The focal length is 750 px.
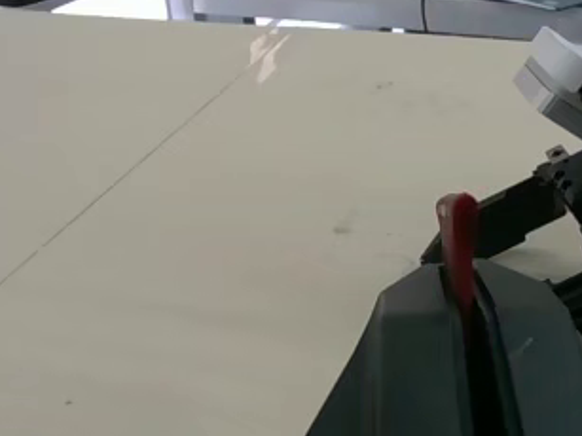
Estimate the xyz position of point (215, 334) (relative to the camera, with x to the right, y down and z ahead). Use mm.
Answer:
(-32, 51, 335)

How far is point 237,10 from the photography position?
1.09 metres

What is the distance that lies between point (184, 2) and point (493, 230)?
2.850 feet

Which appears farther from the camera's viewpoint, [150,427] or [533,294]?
[150,427]

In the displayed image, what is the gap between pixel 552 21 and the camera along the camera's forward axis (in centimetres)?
91.9

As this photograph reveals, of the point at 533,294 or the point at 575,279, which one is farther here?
the point at 575,279

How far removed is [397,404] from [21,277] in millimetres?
349

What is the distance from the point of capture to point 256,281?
1.203ft

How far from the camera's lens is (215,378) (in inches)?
12.25

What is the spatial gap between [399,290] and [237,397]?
8.96 inches

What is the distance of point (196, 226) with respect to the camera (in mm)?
416

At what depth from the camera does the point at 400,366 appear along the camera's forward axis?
0.232ft

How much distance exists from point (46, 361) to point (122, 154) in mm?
200

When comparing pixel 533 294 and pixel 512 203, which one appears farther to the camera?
pixel 512 203

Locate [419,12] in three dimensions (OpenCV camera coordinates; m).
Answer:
(0.171, -0.273, 0.979)

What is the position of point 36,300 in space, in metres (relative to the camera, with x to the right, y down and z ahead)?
(-0.118, 0.039, 0.369)

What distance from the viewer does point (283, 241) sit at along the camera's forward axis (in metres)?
0.40

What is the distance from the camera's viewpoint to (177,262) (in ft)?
1.27

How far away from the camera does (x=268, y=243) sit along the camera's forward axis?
1.295 feet

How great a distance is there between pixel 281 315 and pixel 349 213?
0.10 metres

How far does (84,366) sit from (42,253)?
0.10 metres
